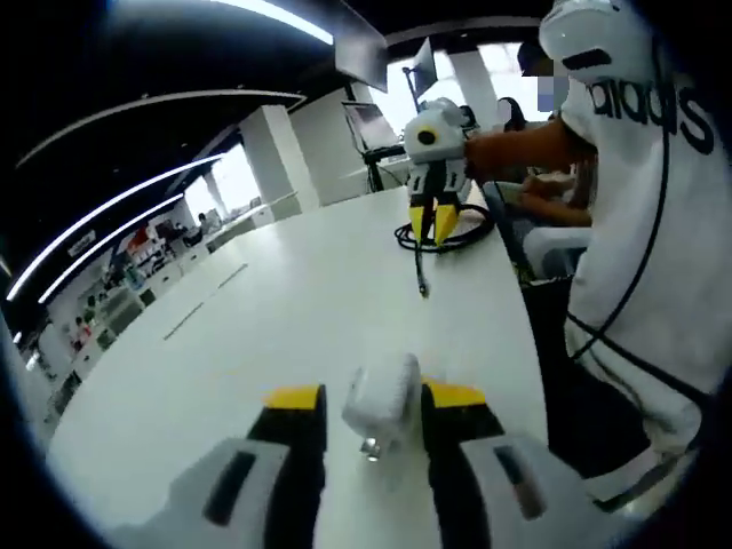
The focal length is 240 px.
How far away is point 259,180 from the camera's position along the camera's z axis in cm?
416.3

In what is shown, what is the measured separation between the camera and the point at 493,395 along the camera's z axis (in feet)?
0.402

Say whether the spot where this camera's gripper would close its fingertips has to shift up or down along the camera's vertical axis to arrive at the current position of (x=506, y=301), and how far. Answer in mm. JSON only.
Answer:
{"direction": "up", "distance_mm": 26}

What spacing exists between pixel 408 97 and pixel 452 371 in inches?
193.52

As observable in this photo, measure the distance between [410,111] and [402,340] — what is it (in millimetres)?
4834

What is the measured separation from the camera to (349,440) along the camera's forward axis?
127 millimetres

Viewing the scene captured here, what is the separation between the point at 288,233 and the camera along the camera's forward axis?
734mm

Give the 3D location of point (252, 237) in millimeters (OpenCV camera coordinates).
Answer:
(-532, -164, 979)

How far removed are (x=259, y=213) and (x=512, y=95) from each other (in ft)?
16.091

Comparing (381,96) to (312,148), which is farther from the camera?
(312,148)

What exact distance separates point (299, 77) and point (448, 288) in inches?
182.46

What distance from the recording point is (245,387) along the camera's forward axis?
7.61 inches

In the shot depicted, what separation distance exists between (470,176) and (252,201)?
5.959 m

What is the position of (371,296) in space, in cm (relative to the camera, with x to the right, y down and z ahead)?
(0.0, 2.5, 26.7)

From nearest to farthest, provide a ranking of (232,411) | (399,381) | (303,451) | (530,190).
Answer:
1. (303,451)
2. (399,381)
3. (232,411)
4. (530,190)

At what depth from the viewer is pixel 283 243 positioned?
641mm

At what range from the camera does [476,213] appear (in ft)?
1.260

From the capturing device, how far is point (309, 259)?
0.444 metres

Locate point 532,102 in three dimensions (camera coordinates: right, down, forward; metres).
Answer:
(3.060, -3.254, 2.896)

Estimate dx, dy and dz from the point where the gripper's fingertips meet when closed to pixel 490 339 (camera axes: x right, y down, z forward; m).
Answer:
(0.092, -0.001, 0.038)

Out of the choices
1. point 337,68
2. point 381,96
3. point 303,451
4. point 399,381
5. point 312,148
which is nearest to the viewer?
point 303,451

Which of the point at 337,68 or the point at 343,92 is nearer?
the point at 337,68

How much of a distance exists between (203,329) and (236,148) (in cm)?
601.2

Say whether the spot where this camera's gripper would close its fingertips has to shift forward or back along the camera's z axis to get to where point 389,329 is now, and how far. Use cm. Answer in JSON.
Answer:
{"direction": "forward", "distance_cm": 8.6}

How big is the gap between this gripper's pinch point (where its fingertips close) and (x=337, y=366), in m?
0.075

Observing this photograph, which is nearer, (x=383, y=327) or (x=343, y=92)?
(x=383, y=327)

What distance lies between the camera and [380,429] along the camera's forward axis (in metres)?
0.089
